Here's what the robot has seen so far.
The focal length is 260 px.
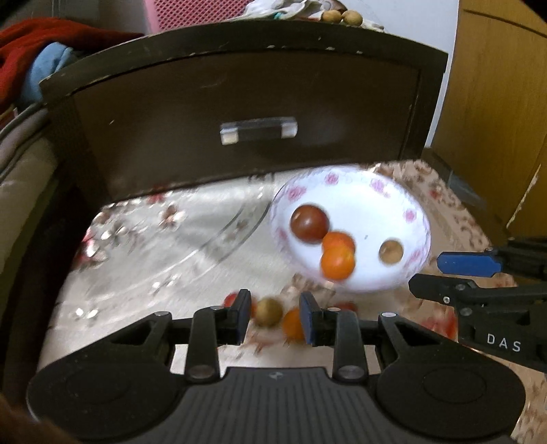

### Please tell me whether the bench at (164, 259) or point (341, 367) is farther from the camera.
The bench at (164, 259)

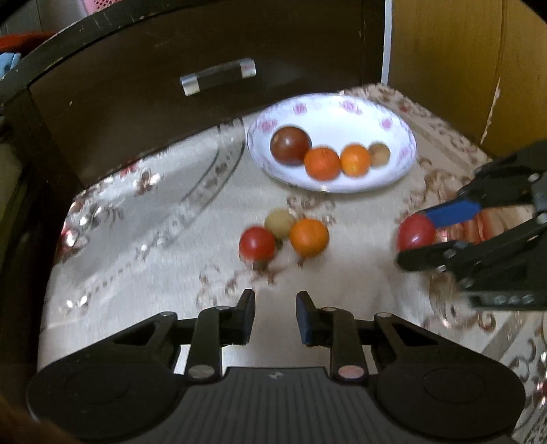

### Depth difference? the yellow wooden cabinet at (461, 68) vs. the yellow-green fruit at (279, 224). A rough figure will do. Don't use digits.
Twenty-six centimetres

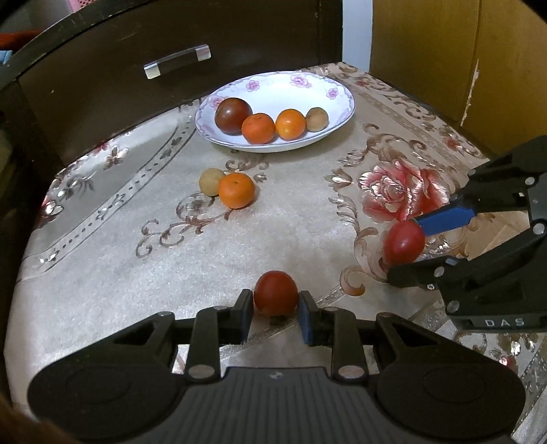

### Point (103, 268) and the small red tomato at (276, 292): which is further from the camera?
Point (103, 268)

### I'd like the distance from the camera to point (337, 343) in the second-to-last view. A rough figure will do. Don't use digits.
Eight centimetres

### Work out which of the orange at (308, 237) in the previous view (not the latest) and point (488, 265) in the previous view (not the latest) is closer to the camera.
Point (488, 265) in the previous view (not the latest)

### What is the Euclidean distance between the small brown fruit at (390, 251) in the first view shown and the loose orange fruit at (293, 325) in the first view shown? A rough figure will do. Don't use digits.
Twelve centimetres

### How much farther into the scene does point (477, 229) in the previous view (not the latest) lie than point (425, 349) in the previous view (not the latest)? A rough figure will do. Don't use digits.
Thirteen centimetres

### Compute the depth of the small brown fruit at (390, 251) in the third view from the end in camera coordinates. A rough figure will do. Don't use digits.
Twenty-four centimetres

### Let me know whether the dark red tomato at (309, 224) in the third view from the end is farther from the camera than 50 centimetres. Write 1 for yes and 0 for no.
0

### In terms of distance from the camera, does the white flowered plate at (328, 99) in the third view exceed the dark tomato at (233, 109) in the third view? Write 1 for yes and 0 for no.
1

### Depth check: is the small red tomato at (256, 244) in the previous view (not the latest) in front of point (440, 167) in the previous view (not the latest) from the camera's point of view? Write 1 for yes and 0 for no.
1

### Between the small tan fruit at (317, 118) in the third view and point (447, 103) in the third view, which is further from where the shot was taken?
Point (447, 103) in the third view

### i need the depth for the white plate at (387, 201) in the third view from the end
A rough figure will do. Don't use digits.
Thirty centimetres

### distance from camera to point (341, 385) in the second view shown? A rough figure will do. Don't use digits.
Five centimetres

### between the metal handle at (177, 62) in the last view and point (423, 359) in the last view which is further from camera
The metal handle at (177, 62) in the last view

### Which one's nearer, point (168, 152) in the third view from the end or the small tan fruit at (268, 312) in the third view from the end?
The small tan fruit at (268, 312) in the third view from the end

